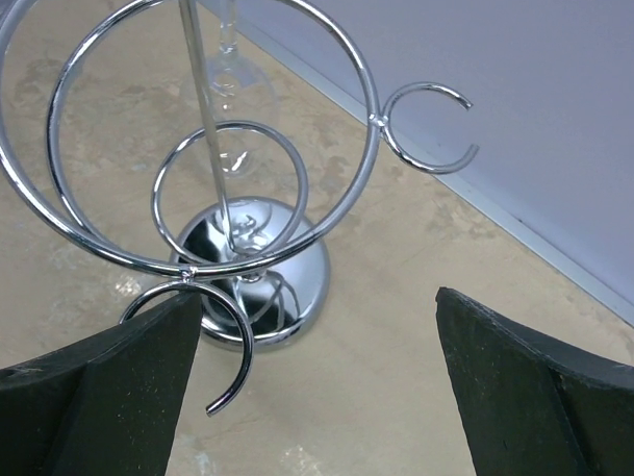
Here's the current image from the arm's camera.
> What distance separates the point at column 223, row 254 from the camera in inches? Reply in plain English.
That's 14.5in.
> What distance separates the point at column 399, row 229 from the camera in inches? Reply in plain English.
That's 16.6in.
> What distance separates the point at column 589, row 64 from the camera in inches? Reply in plain English.
That's 12.4in.
> What distance separates the point at column 354, row 117 from the camera in inches? Reply in plain English.
That's 18.5in.
> What distance separates the point at column 506, row 251 from the camera in inches? Reply in plain English.
That's 16.9in.
